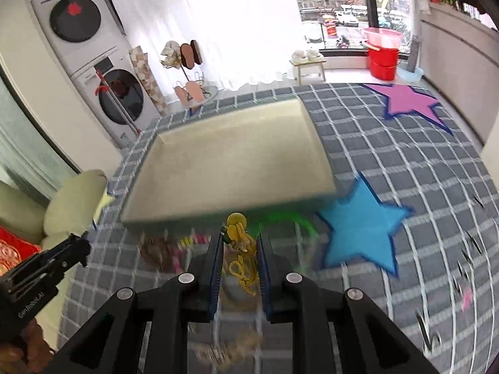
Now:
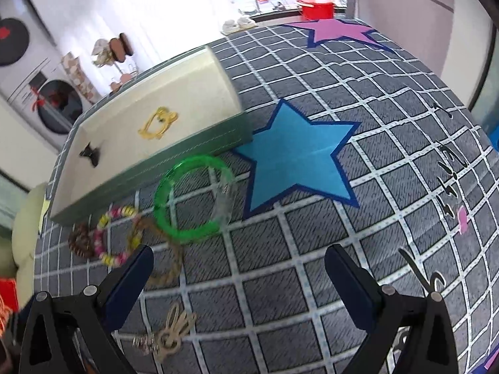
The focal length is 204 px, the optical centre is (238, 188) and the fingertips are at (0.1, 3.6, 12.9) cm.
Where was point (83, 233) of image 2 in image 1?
[158, 245]
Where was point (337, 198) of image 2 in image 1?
[384, 267]
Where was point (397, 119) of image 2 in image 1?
[441, 207]
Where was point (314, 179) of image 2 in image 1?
[372, 249]
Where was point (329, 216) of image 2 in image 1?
[376, 279]
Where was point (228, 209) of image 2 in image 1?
[307, 260]
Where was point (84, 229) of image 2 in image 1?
[160, 242]
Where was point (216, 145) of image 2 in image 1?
[305, 207]
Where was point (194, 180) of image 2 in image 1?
[280, 229]
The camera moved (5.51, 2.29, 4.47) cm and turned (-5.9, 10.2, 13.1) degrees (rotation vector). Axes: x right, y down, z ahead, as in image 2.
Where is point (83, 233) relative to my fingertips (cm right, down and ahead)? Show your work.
In image 1: (158, 245)
Lens distortion: too large to triangulate
Estimated depth ≈ 18.4 cm
Right of the camera ≈ -18.1 cm
Down from the camera ≈ 5.2 cm
From the fingertips = (right, down, depth) - fingertips = (-18.1, 5.2, 18.4) - (0.1, 3.6, 12.9) = (-18.2, 1.6, 5.5) cm
If I closed now, would that point be between the fingertips? no
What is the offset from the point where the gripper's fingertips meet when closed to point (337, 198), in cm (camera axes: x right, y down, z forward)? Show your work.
In image 1: (384, 267)
Lens distortion: too large to triangulate
Estimated depth ≈ 14.0 cm
Right of the camera ≈ 7.4 cm
Down from the camera ≈ 0.7 cm
From the fingertips = (right, down, depth) - fingertips = (7.4, 0.7, 14.0) - (0.1, 3.6, 12.9) = (7.3, -2.9, 1.1) cm
If I closed now, would that point be between the fingertips? no
